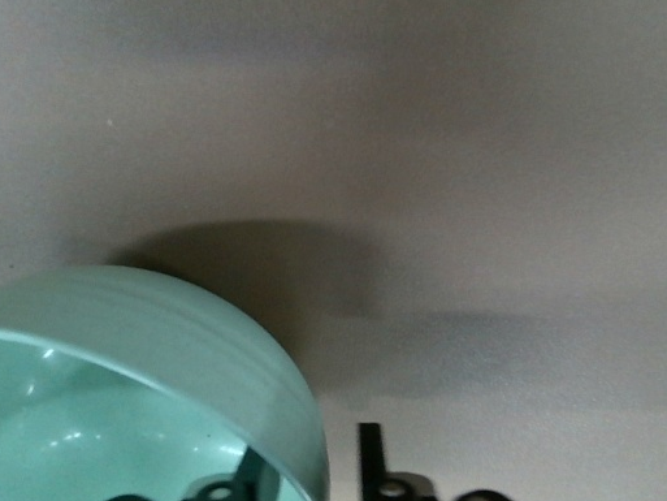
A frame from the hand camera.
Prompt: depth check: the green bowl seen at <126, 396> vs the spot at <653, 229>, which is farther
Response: The green bowl seen at <126, 396> is farther.

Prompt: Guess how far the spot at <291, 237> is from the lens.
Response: Looks like 14.6 cm.

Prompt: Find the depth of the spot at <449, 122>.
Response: Estimated at 11.6 cm.

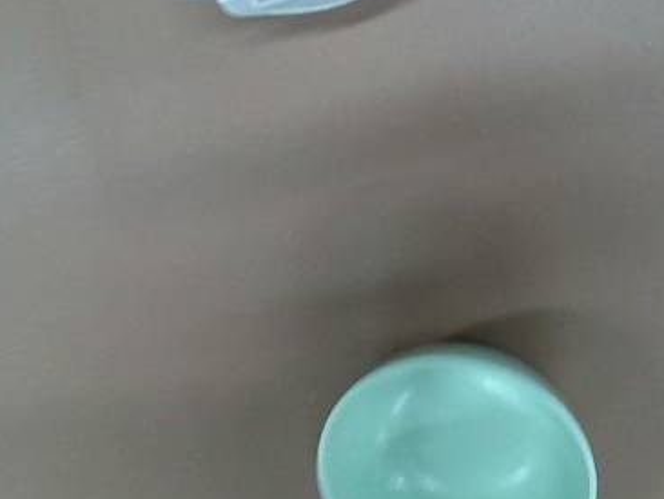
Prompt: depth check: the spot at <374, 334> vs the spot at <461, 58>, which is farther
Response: The spot at <374, 334> is farther.

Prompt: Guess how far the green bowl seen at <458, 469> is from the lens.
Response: Looks like 37.6 cm.

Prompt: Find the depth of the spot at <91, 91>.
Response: Estimated at 37.6 cm.

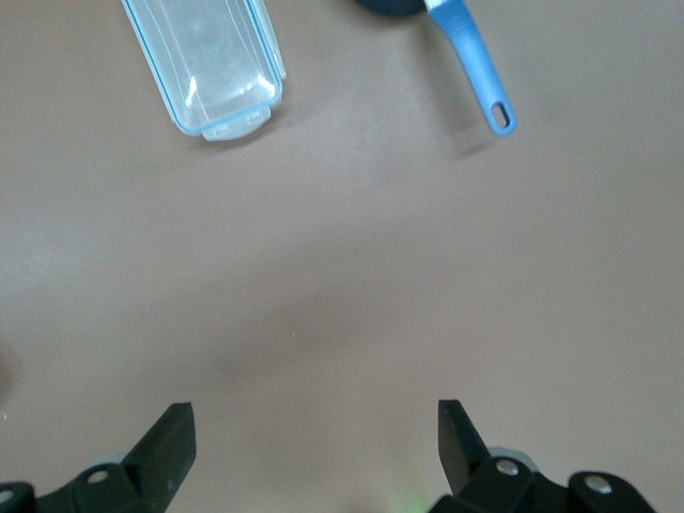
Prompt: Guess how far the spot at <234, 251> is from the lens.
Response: Looks like 56.7 cm.

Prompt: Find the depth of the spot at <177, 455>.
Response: Estimated at 13.4 cm.

